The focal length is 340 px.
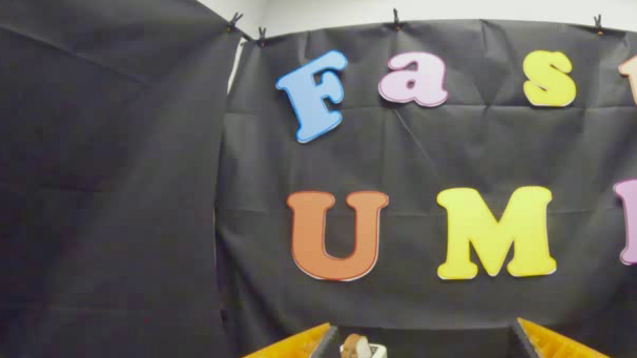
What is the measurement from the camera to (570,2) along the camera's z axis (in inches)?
44.32

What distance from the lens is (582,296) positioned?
67.7 cm

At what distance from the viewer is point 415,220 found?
36.69 inches

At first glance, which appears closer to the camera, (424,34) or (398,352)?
(398,352)

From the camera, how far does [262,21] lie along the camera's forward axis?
2.058m

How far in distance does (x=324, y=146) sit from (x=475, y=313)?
29.47 inches

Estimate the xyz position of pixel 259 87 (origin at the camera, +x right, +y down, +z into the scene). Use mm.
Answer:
(-245, -392, 1247)

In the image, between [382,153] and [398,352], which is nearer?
[398,352]

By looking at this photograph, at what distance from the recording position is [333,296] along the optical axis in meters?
0.954

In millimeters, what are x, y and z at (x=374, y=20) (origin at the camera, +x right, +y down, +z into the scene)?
(182, -744, 1232)

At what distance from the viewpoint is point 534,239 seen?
2.579 ft

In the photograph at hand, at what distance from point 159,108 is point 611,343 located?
64.94 inches

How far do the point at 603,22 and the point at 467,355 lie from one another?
1.526 metres

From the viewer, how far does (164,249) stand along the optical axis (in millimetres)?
941

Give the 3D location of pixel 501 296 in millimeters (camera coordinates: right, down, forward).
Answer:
(485, 381, 780)

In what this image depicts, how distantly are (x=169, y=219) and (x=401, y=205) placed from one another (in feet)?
2.356

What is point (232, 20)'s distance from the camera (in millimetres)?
1258

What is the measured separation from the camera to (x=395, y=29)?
1.145 m

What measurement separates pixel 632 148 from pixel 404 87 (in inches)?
31.26

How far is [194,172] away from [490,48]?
1.111 metres
